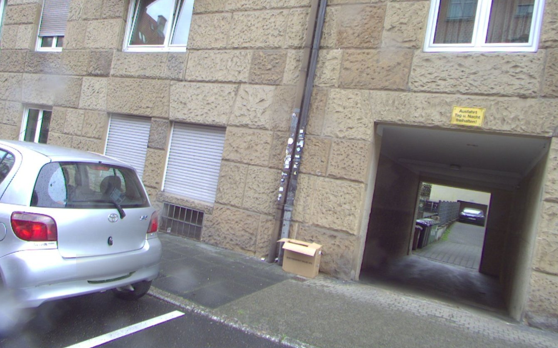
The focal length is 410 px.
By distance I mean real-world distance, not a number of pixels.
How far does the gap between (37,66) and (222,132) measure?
20.1 feet

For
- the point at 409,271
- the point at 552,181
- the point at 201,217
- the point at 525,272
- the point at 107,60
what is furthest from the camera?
the point at 409,271

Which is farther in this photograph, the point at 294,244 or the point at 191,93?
the point at 191,93

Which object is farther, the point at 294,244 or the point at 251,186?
the point at 251,186

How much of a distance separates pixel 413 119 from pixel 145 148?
17.6 ft

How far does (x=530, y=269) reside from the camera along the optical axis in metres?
5.63

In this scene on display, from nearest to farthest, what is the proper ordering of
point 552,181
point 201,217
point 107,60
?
point 552,181, point 201,217, point 107,60

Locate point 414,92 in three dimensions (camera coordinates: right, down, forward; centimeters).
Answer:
(194, -114, 610)

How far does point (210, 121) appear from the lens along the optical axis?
7621 millimetres

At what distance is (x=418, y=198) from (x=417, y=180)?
0.80 metres

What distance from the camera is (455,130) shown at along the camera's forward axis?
5.96 meters

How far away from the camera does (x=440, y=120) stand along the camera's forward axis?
19.4 feet

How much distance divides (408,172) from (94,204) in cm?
1089

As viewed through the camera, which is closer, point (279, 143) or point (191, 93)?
point (279, 143)

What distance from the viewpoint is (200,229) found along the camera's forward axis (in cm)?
780

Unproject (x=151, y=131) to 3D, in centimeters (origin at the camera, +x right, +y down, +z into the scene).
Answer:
(-263, -85, 829)

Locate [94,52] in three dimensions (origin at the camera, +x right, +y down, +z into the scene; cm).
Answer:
(-430, -274, 926)

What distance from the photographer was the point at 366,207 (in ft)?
21.7

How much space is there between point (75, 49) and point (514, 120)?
9264 millimetres

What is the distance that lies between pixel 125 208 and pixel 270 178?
3.59m

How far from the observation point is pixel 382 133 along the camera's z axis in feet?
22.5

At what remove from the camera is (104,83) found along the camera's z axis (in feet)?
29.7

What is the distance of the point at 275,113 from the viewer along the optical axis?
7061 mm
